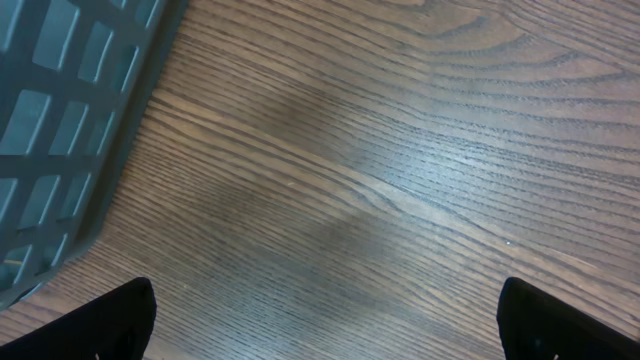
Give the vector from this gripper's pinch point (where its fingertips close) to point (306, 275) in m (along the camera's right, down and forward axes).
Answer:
(-0.009, 0.029, 0.122)

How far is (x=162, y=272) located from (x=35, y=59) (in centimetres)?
15.2

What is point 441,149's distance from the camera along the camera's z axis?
0.210 m

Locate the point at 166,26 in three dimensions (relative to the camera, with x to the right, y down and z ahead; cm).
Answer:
(-9.7, -9.6, 20.0)

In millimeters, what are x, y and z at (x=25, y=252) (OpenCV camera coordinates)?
(-140, 34, 152)

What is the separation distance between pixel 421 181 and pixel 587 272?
122mm

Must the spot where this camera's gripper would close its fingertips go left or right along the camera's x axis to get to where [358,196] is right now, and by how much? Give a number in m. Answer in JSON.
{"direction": "right", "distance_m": 0.025}

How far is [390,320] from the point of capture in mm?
215

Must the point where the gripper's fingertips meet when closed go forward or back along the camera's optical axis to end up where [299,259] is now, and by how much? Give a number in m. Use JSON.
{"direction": "forward", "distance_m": 0.122}

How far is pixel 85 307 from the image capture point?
0.074 metres

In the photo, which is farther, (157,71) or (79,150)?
(157,71)

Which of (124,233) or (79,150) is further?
(124,233)

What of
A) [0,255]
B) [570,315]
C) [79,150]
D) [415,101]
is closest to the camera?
[570,315]

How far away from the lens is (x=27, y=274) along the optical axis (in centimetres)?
15.8

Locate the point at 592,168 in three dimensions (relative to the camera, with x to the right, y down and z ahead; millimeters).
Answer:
(173, -8, 205)

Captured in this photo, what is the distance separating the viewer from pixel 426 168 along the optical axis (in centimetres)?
21.1

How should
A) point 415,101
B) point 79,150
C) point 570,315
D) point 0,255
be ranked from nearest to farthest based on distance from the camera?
point 570,315 → point 0,255 → point 79,150 → point 415,101

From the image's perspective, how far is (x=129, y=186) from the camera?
22.2 centimetres

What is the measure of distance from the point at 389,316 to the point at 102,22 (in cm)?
22.5

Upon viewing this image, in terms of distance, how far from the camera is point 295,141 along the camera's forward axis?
0.705 ft

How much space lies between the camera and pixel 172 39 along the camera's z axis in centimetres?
21.4

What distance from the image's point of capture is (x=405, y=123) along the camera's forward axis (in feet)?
0.690

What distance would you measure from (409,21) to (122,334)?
218 mm

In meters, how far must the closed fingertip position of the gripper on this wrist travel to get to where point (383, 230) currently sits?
0.125

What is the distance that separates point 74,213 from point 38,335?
13.8 centimetres

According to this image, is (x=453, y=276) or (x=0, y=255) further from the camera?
(x=453, y=276)

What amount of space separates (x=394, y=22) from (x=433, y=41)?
0.092 ft
